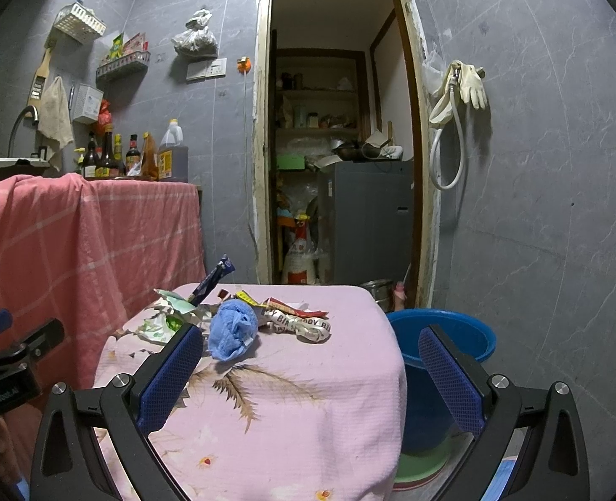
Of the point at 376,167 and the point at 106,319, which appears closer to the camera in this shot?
the point at 106,319

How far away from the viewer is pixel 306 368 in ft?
0.945

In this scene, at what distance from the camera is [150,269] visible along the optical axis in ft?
1.719

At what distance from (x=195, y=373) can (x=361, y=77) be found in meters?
2.477

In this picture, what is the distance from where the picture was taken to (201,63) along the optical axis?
79.1 centimetres

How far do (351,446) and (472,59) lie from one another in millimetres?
1214

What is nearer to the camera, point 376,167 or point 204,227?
point 204,227

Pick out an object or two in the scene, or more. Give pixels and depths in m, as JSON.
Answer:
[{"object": "blue bucket", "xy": [468, 339], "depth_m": 0.499}, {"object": "wrappers", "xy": [298, 321], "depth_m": 0.370}, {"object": "blue cloth", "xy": [232, 334], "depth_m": 0.300}, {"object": "floral table", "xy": [302, 411], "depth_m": 0.232}]

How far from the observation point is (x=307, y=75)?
6.548ft

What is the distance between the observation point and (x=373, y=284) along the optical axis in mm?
1288

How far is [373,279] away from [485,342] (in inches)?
40.43

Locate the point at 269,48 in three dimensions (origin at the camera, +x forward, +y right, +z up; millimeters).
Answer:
(874, -167, 888)

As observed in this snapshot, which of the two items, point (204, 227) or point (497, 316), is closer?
point (497, 316)

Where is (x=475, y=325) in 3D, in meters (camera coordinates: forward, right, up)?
(0.485, 0.384, -0.172)

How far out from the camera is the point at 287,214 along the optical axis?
73.46 inches

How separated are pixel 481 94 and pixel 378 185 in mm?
772

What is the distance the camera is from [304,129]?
2.061m

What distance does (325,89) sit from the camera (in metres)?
1.977
